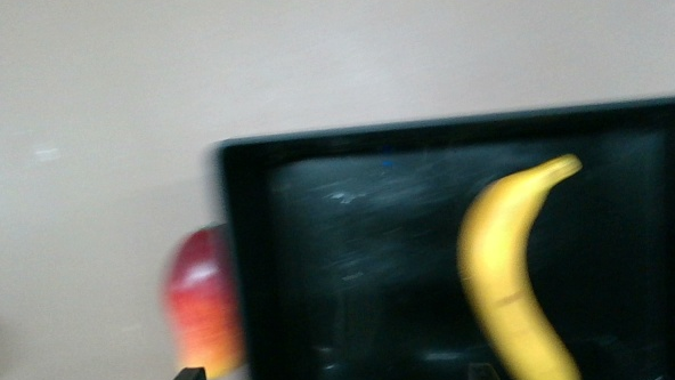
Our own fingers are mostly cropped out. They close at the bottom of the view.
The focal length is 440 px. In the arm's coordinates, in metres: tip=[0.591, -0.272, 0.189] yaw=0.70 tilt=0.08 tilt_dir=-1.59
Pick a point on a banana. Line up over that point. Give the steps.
Banana: at (497, 223)
Going straight down, the gripper lands at: (368, 248)
Error right in the picture ≈ 0.095 m
Error up in the picture ≈ 0.026 m
Picture right, in the arm's axes = (cos(yaw), sin(yaw)) = (cos(0.70), sin(0.70)) = (0.765, 0.644)
Picture up, in the arm's axes = (-sin(yaw), cos(yaw)) = (-0.644, 0.765)
Move = error right × picture right + error up × picture up = 0.095 × (0.765, 0.644) + 0.026 × (-0.644, 0.765) = (0.056, 0.081) m
Goal = tip + move = (0.591, -0.272) + (0.056, 0.081) = (0.647, -0.191) m
Distance to move = √(0.056² + 0.081²) = 0.098 m
Lined up before moving (within 0.02 m)? 0.098 ≥ 0.02, so no
